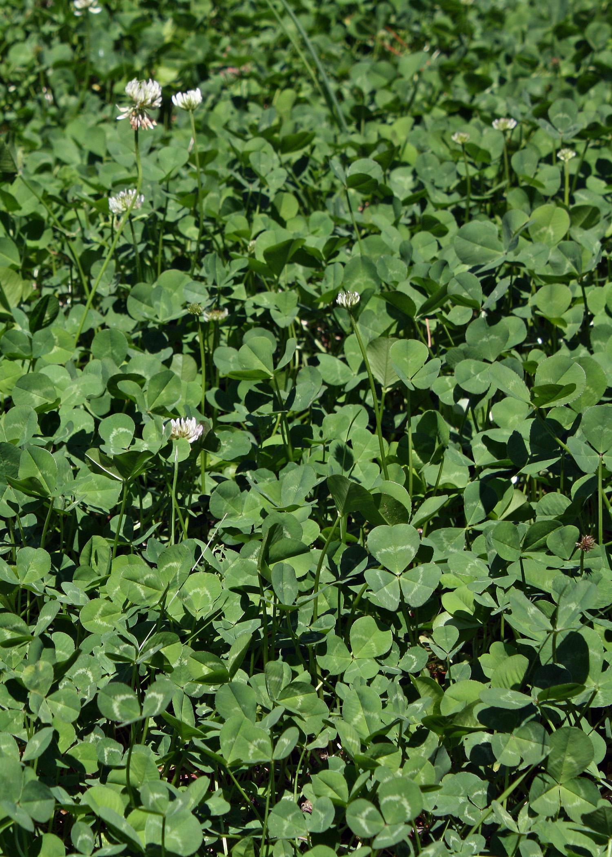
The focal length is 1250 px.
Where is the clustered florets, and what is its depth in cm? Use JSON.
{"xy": [141, 103], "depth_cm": 53.5}
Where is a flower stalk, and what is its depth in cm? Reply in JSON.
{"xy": [350, 305], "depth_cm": 46.0}
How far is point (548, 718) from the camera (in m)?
0.409
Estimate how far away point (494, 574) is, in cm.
44.6
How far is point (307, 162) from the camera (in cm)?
64.7
